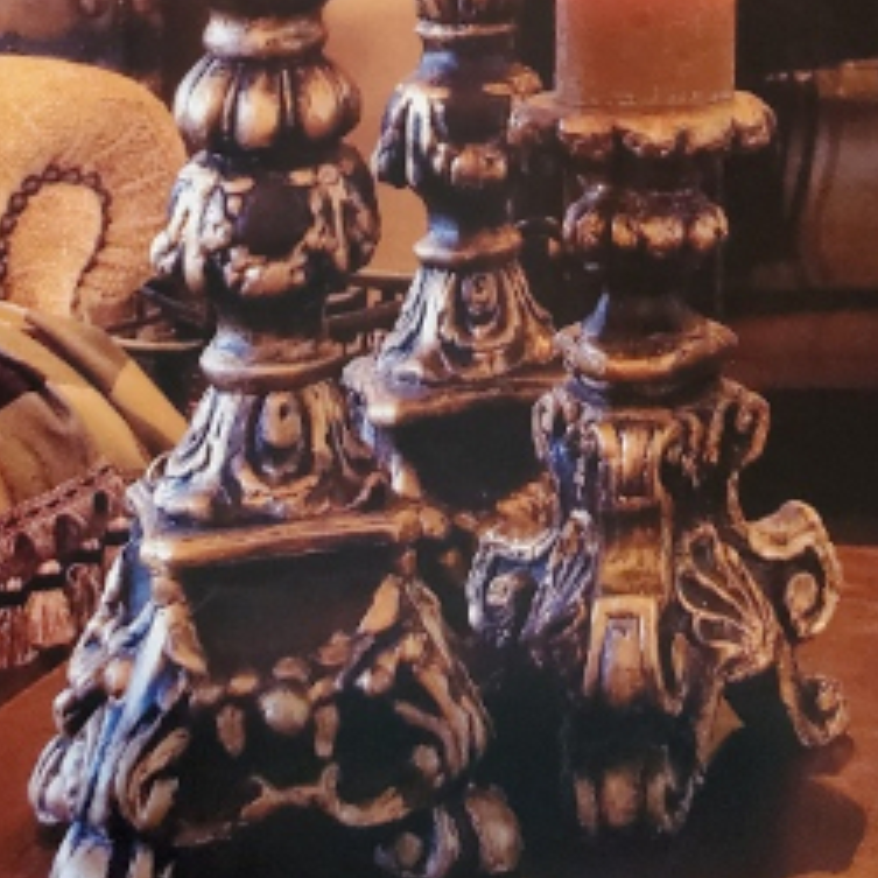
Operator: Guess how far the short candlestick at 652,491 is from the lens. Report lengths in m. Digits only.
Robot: 1.30
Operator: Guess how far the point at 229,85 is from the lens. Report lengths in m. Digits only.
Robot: 1.28
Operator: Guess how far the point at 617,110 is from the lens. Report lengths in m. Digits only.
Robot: 1.29
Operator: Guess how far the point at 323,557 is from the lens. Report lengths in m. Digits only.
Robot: 1.29
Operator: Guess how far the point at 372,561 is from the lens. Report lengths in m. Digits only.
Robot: 1.30
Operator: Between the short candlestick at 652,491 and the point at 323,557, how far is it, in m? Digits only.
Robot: 0.13
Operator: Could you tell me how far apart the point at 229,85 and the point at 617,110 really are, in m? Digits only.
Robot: 0.15
